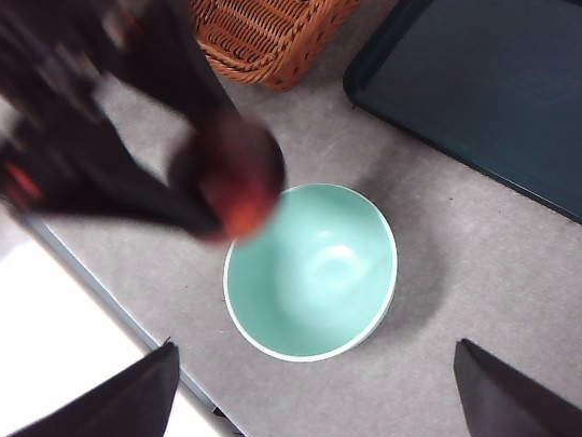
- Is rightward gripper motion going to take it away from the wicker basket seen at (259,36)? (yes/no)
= yes
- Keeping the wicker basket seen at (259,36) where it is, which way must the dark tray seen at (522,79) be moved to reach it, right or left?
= left
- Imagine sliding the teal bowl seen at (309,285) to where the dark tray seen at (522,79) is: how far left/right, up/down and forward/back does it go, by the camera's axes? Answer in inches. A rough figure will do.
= 6 right / 6 up / 0 forward
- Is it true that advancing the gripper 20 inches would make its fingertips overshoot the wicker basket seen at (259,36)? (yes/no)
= yes
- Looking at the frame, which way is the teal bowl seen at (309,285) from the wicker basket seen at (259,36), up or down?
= down
